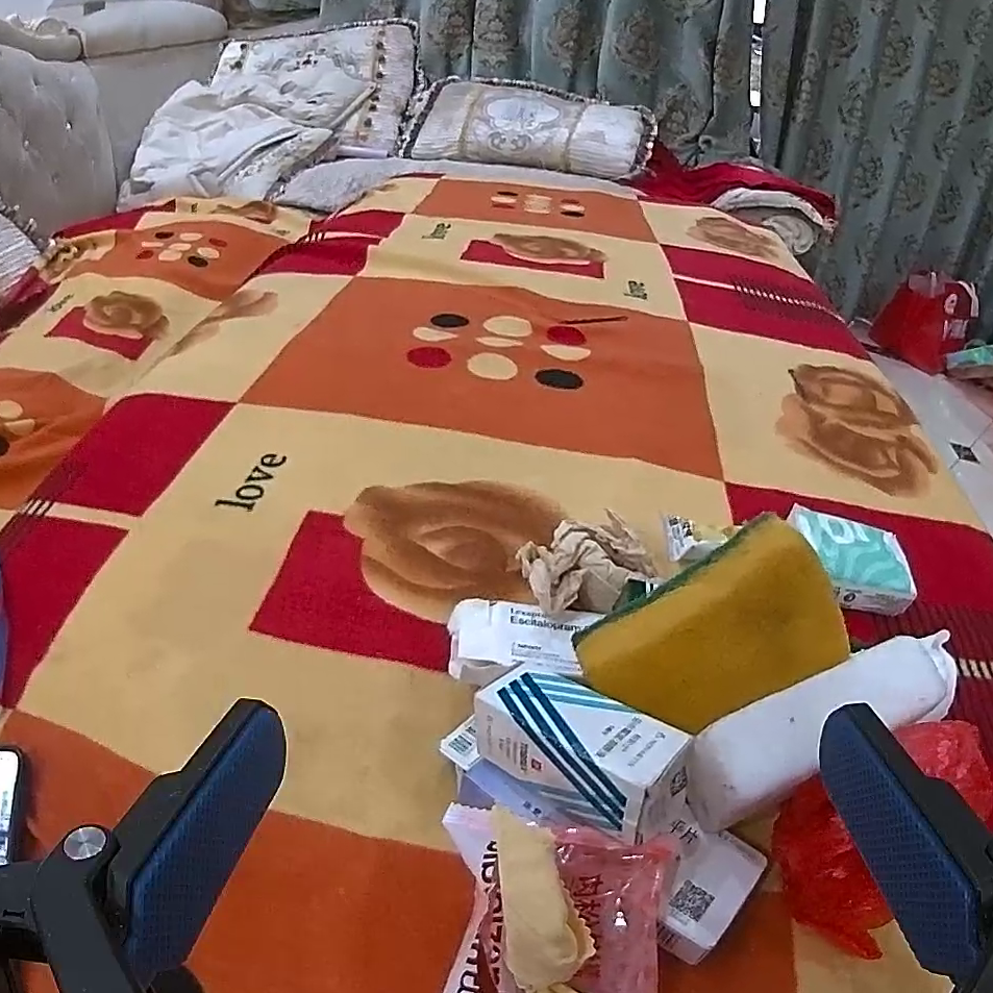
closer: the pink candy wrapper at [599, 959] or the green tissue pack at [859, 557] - the pink candy wrapper
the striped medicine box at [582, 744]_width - 0.039 m
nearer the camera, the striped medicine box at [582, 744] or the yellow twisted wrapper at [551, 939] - the yellow twisted wrapper
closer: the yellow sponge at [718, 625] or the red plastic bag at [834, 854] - the red plastic bag
